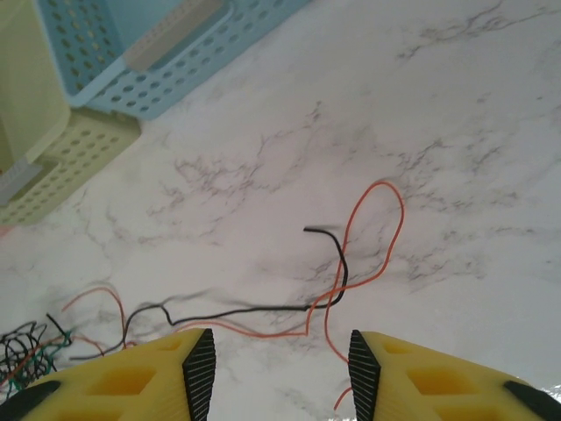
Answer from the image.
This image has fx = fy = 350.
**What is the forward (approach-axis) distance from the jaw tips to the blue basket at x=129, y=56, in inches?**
Looks like 7.5 inches.

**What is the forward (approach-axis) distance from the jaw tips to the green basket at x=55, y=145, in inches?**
Looks like 8.3 inches.

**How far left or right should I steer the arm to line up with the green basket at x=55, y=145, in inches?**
7.4 inches left.

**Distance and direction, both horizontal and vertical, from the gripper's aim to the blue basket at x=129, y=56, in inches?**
Adjust 4.2 inches left and 2.6 inches up.

